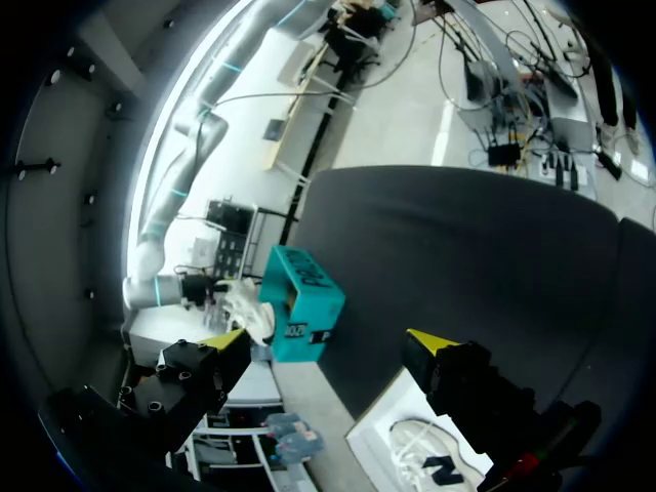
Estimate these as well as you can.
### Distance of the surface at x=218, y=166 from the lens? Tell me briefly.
It's 2.62 meters away.

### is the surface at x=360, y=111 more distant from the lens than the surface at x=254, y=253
no

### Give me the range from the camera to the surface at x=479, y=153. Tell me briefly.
That's 0.91 meters.

